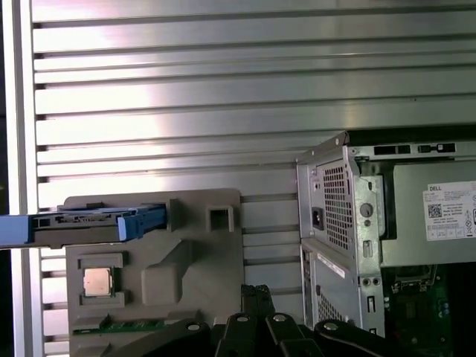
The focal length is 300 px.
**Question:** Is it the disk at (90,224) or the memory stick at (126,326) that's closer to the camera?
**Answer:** the disk

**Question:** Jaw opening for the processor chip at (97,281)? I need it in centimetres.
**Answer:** 3.4 centimetres

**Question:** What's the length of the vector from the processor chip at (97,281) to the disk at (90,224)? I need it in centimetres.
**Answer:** 16.7 centimetres

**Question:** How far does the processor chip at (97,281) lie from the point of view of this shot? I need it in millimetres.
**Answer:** 346 millimetres

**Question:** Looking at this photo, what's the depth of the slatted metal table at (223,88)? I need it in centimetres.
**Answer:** 37.8 centimetres

